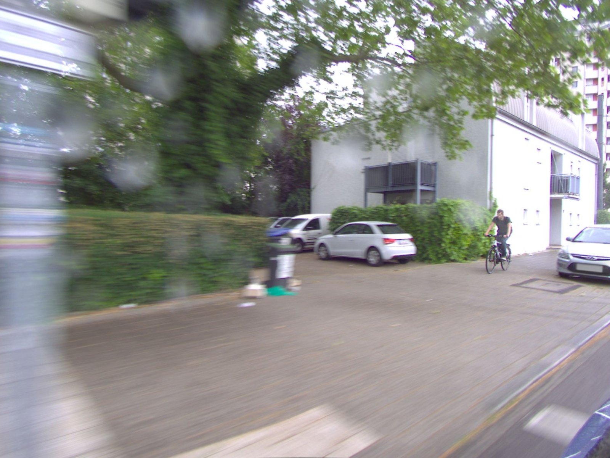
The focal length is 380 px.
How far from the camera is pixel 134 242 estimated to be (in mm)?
5998

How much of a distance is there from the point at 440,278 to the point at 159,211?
6665mm

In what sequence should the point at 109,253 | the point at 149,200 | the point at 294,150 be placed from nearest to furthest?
the point at 109,253
the point at 149,200
the point at 294,150

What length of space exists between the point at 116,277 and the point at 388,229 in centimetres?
848

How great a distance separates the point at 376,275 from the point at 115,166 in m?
16.9

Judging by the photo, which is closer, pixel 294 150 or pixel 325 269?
pixel 325 269

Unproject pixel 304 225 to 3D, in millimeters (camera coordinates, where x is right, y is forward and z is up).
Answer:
(-36, 17429, 166)

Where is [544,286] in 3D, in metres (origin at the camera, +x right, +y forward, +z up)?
(5.39, 8.54, -1.23)

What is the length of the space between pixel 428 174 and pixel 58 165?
1563 cm

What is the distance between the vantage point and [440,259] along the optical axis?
12998mm

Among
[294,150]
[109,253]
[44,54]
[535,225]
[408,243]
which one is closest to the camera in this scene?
[44,54]

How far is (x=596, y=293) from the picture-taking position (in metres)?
8.03

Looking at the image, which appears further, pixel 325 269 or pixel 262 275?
pixel 325 269

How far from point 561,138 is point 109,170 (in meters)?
24.0

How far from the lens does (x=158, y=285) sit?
20.7 feet

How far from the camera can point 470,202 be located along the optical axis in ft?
44.7

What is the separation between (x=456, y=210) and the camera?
505 inches

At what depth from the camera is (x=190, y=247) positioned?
21.7ft

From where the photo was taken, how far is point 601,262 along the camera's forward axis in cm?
931

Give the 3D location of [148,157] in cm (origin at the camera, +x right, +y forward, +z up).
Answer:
(-322, 777, 142)

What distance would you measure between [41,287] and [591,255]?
11.5 meters

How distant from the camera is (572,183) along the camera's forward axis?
1916 centimetres

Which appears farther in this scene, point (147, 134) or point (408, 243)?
point (408, 243)
